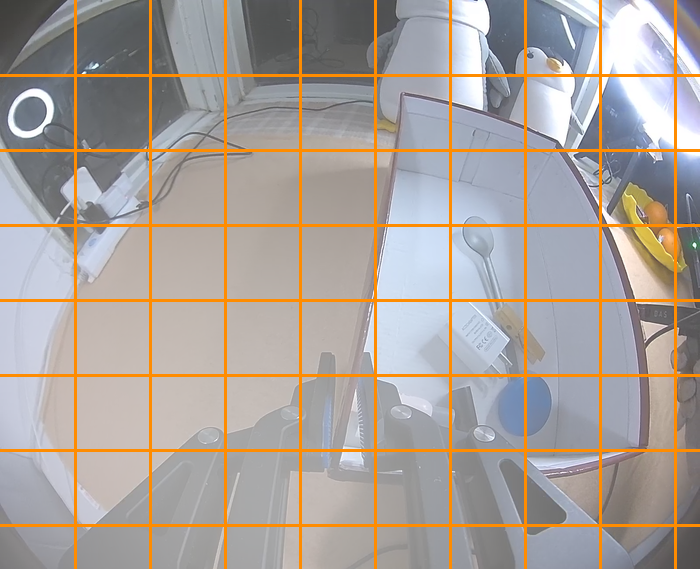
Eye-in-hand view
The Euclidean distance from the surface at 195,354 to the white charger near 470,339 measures 22 centimetres.
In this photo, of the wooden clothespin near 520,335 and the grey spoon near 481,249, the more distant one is the grey spoon.
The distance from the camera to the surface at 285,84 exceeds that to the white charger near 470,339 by 26 centimetres.
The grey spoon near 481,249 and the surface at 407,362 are 13 centimetres apart.
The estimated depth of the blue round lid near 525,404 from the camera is 16 centimetres.
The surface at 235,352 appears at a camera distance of 20 centimetres.
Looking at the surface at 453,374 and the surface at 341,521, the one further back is the surface at 453,374.
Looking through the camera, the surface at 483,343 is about 17 centimetres away.
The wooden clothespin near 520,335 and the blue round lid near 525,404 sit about 6 centimetres from each other.
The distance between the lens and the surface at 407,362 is 19 centimetres.
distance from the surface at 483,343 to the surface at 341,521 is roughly 16 centimetres
